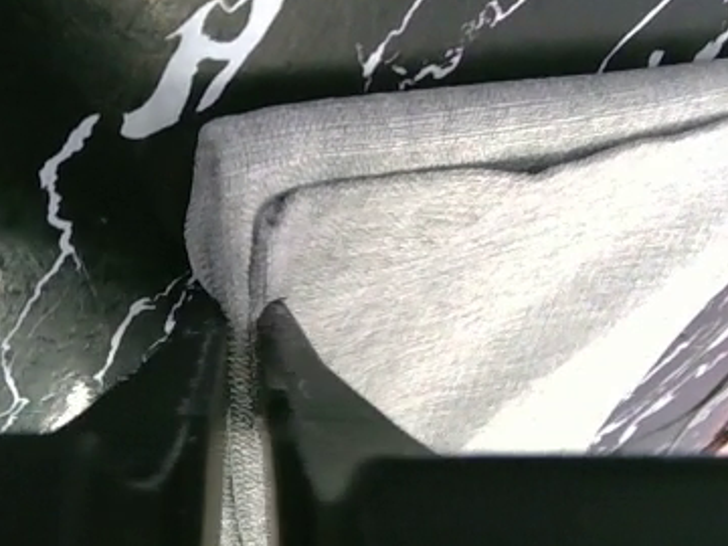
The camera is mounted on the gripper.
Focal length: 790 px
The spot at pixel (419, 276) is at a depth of 7.0 in.
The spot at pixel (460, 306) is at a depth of 7.9 in.
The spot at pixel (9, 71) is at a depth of 3.5 in.
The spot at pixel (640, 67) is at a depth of 6.9 in.
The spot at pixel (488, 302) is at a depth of 8.2 in.
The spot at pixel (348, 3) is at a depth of 4.4 in.
